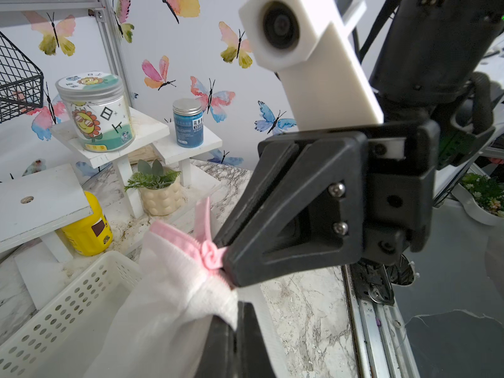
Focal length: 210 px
Seen from the camera, to align the gripper with the yellow bottle at (88, 234), should I move the yellow bottle at (88, 234) left or right?
1) left 2) right
2
With the camera turning leftward, would whatever is at the centre of the current view leave the shot later or earlier than the perforated white basket at (72, 323)?
1) later 2) earlier
2
